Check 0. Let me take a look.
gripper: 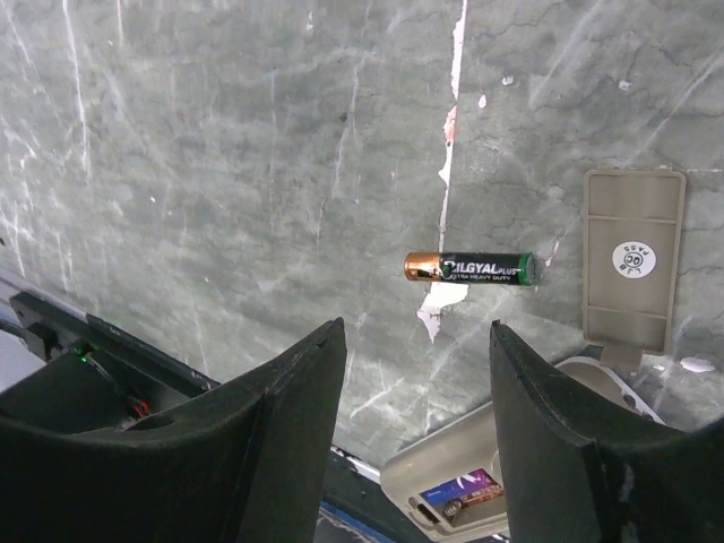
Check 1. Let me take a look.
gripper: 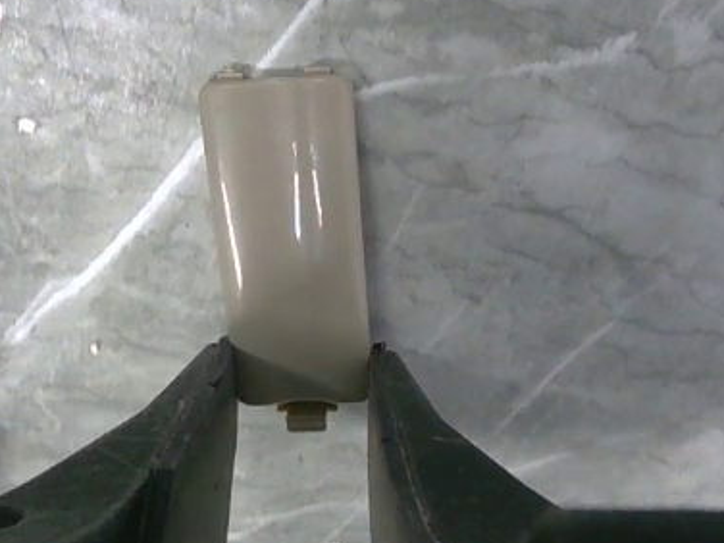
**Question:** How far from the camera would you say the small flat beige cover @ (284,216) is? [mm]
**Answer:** It's roughly 131 millimeters from the lens.

